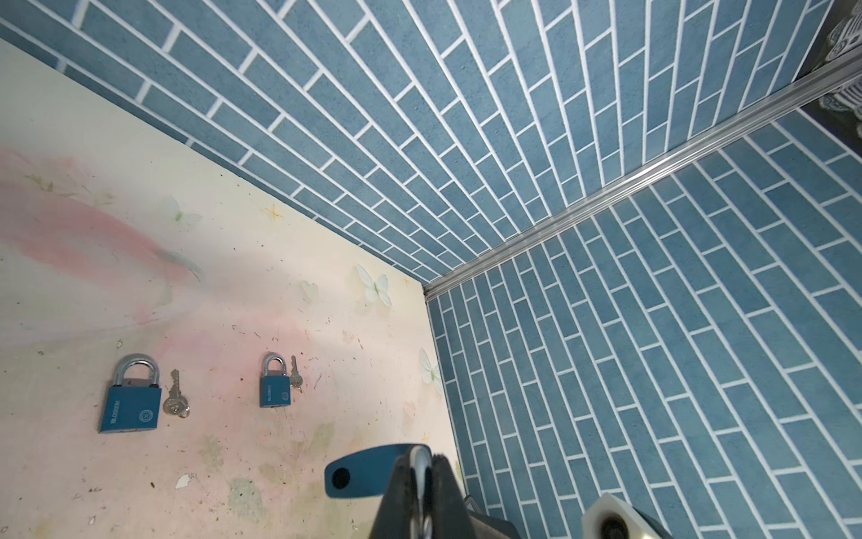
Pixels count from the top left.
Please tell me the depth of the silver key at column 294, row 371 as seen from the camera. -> The distance from the camera to the silver key at column 294, row 371 is 43.2 centimeters.
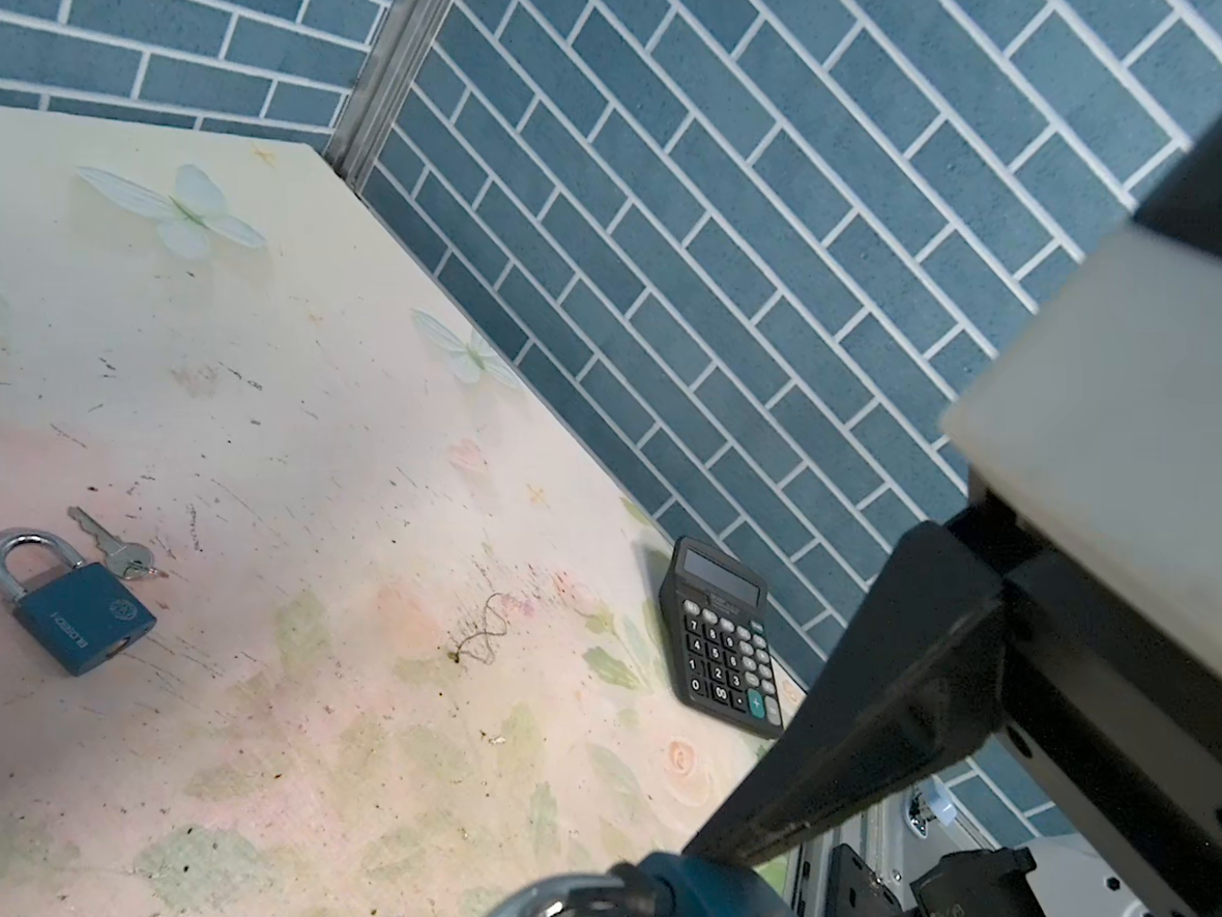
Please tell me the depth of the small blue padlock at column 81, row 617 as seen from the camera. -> The distance from the camera to the small blue padlock at column 81, row 617 is 28.7 centimeters.
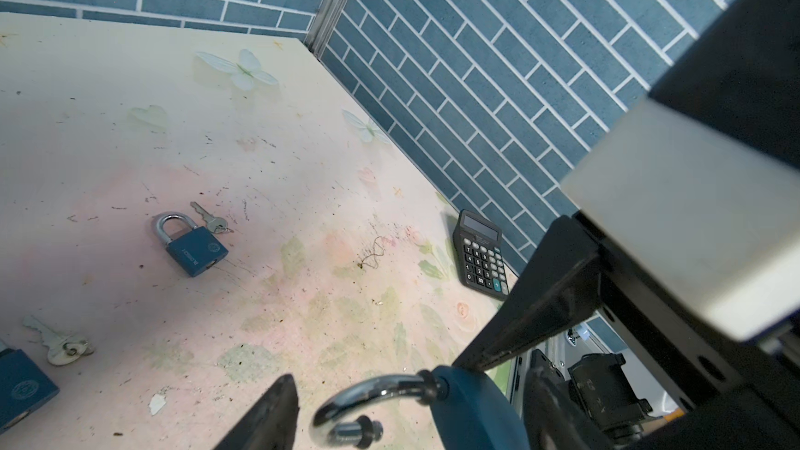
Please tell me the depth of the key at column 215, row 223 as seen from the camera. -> The distance from the camera to the key at column 215, row 223 is 33.0 centimeters.
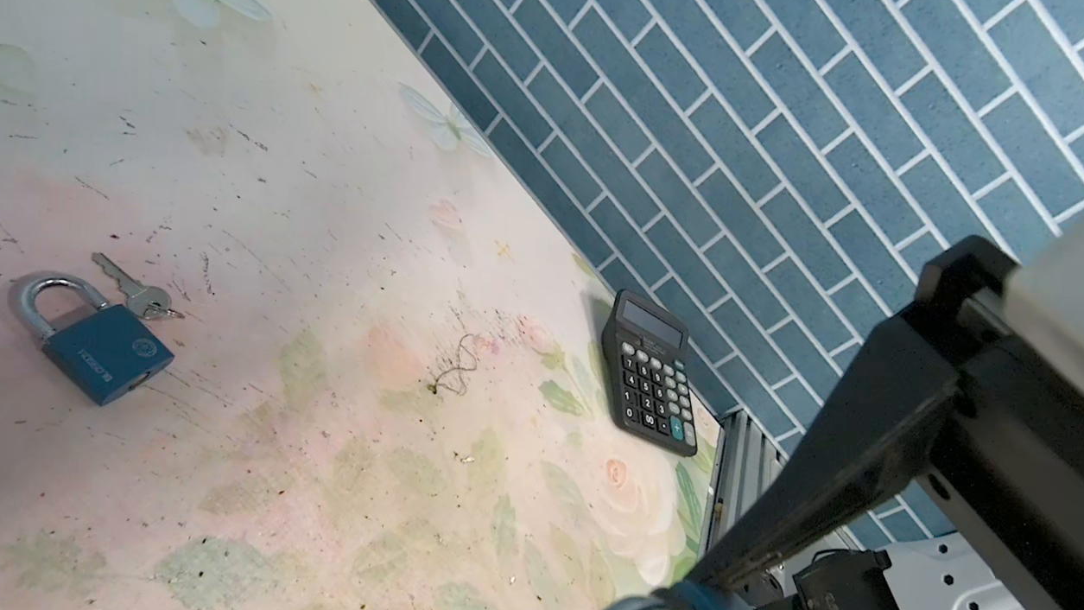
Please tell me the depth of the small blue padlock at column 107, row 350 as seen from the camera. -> The distance from the camera to the small blue padlock at column 107, row 350 is 27.2 centimeters.
